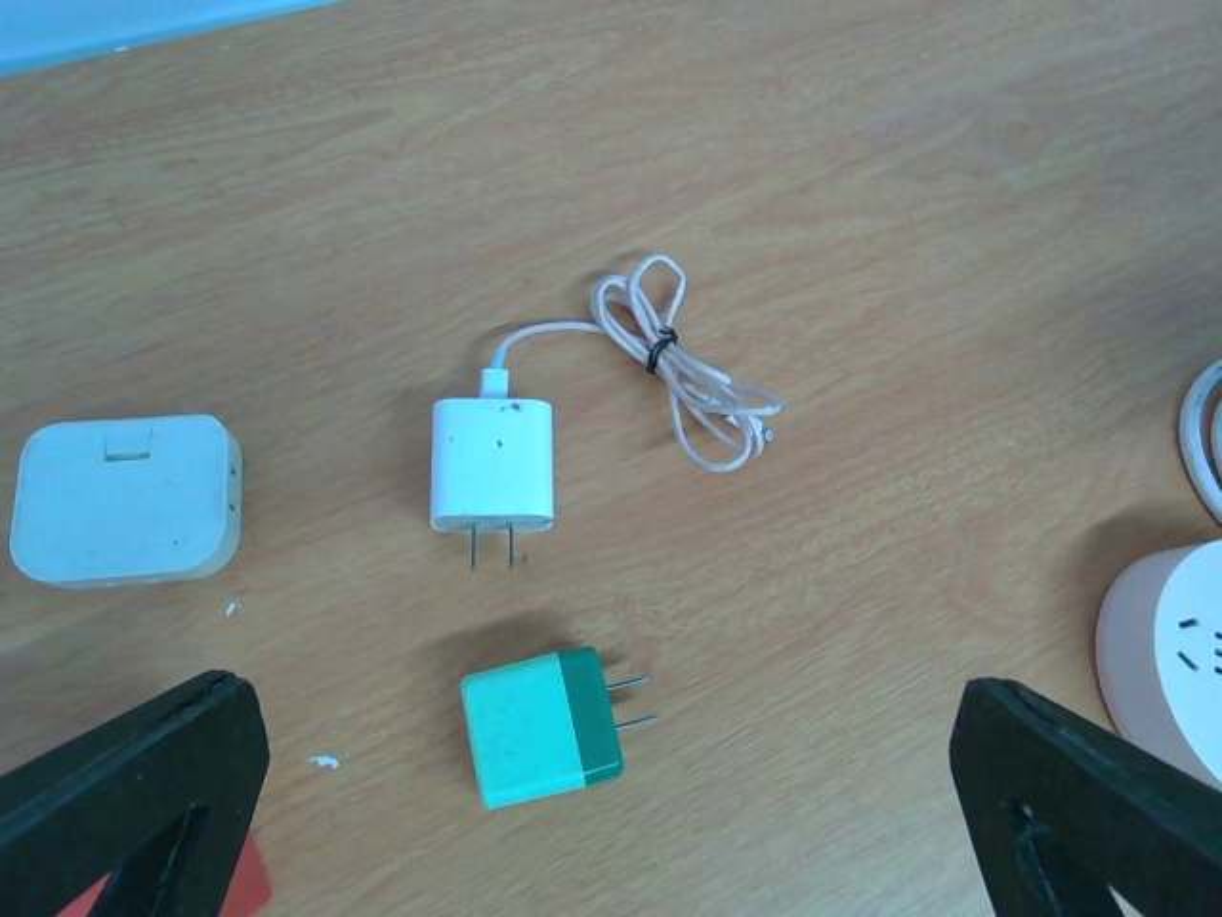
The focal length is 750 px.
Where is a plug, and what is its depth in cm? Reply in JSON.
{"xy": [489, 438], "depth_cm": 25.6}
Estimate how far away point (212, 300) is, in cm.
28.7
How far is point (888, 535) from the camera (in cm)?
29.3
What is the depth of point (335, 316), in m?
0.29
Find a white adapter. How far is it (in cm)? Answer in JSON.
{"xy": [125, 501], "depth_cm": 24.3}
